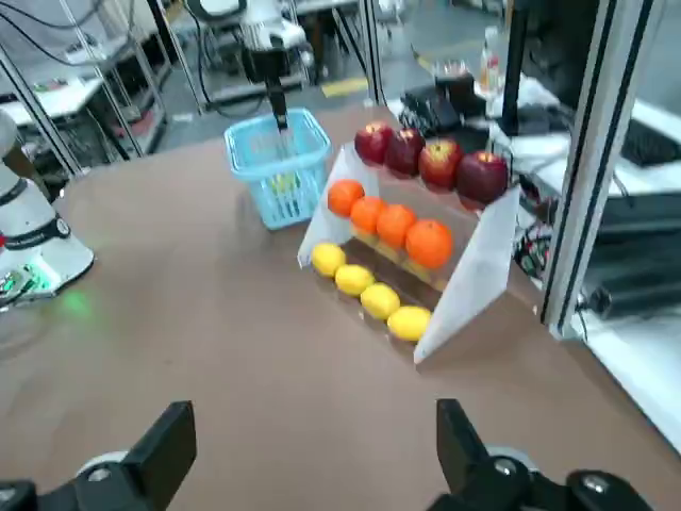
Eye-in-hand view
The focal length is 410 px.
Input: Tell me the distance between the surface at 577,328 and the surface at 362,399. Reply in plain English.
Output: Straight line: 376mm.
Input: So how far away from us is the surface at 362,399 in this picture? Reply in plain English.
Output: 630mm from the camera.
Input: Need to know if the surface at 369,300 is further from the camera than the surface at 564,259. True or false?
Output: true
